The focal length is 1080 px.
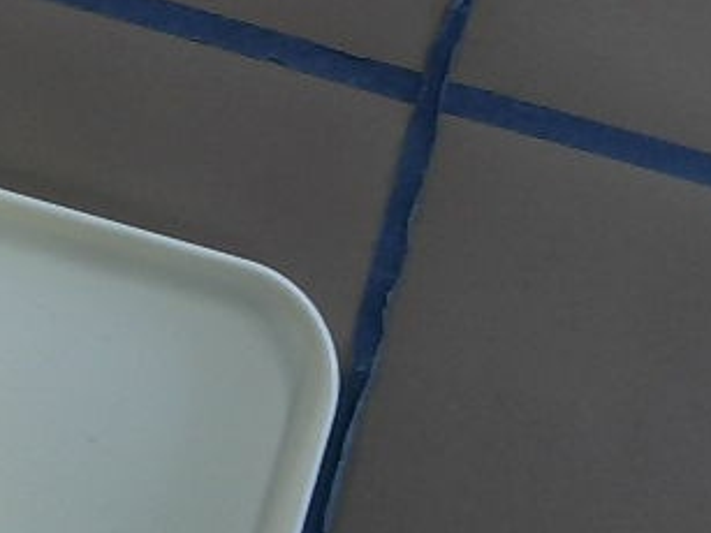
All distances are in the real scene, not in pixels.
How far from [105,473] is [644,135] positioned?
0.189 metres

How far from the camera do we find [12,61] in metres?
0.305

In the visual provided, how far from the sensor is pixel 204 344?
307 mm

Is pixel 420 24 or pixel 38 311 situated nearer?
pixel 38 311

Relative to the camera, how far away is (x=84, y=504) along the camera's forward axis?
29.9 centimetres

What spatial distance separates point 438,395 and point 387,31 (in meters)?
0.109

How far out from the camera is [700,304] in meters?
0.335

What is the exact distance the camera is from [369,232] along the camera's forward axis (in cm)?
31.9

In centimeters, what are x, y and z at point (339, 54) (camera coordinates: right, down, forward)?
(-0.5, -6.4, 32.1)

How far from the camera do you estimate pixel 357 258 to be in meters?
0.318

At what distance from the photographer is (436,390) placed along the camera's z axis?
320mm

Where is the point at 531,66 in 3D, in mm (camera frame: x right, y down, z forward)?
(54, -61, 331)

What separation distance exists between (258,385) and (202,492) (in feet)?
0.109

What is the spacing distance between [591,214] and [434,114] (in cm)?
5.6

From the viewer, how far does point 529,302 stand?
0.326 m

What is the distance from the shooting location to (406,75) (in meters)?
0.324

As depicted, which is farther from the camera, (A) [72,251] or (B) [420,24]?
(B) [420,24]

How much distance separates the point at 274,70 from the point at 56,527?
14.4cm

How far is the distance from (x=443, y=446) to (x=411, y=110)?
99mm

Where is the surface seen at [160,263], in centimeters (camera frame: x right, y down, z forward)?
(-5.5, -0.1, 30.4)
